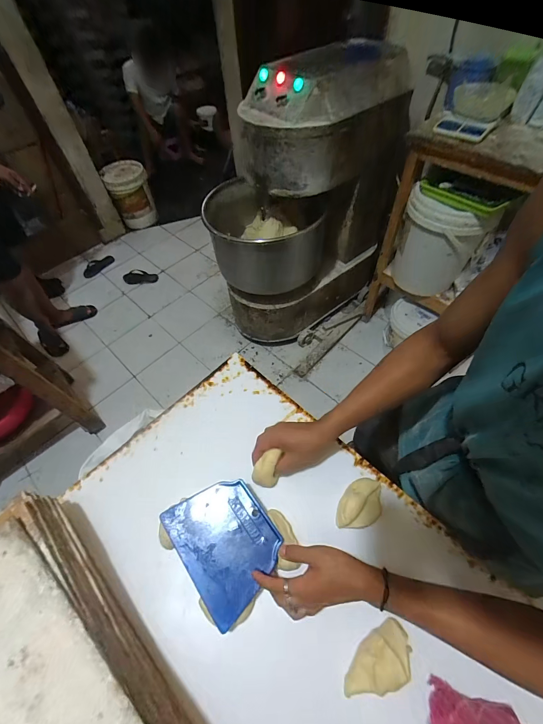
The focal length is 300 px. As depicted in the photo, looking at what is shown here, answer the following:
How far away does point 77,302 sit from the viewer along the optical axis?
186.5 centimetres

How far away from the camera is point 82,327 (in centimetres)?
177.2

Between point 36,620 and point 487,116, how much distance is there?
1.558 metres

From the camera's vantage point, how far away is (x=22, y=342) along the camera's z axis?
128.2 cm

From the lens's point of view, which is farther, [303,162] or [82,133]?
[82,133]

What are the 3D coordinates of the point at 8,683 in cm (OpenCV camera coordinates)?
(-27.1, 33.2, 30.9)

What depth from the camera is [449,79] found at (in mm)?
1048

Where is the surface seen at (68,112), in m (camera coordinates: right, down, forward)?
(-1.204, -1.483, 1.785)

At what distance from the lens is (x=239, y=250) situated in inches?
43.86

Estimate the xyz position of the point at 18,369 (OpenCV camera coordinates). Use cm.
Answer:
(-84.3, 2.7, 100.2)

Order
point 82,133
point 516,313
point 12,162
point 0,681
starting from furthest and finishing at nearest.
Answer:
point 82,133 > point 12,162 > point 0,681 > point 516,313

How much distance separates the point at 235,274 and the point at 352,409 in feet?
3.028

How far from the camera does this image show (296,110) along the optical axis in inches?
35.78

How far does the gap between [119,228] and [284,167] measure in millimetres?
1842

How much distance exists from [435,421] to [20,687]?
0.601 meters

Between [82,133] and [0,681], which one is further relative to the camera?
[82,133]

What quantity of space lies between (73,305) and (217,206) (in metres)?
1.155

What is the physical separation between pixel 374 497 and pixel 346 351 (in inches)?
46.68

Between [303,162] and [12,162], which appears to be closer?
[303,162]

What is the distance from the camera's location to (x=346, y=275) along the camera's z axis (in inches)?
60.70

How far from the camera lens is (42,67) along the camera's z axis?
4.892ft

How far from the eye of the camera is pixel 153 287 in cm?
194.4

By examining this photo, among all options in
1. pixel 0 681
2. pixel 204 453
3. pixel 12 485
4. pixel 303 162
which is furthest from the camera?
pixel 12 485
